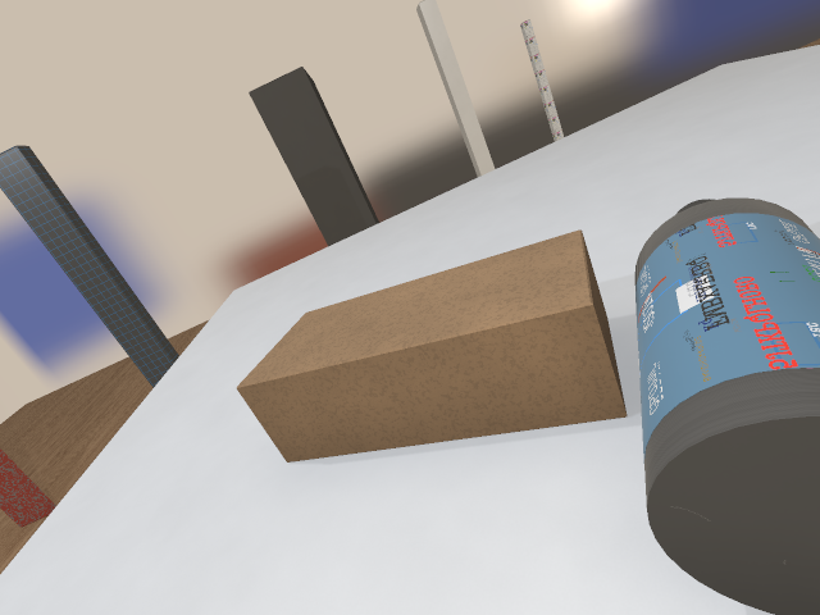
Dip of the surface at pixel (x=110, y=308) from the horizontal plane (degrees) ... 90
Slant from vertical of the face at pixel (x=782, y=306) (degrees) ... 83
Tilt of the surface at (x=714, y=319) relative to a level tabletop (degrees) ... 15
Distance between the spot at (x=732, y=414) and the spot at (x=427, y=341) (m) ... 0.124
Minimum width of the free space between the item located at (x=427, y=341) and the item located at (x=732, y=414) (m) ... 0.011
